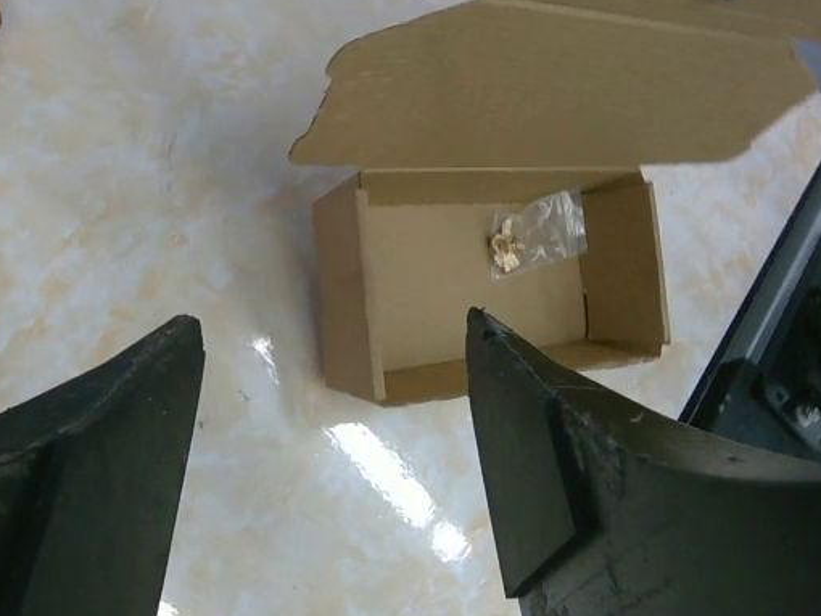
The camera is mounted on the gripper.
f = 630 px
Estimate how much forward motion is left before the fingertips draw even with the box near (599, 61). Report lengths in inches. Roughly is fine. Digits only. 5
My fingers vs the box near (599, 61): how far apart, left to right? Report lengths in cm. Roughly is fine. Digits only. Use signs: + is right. 10
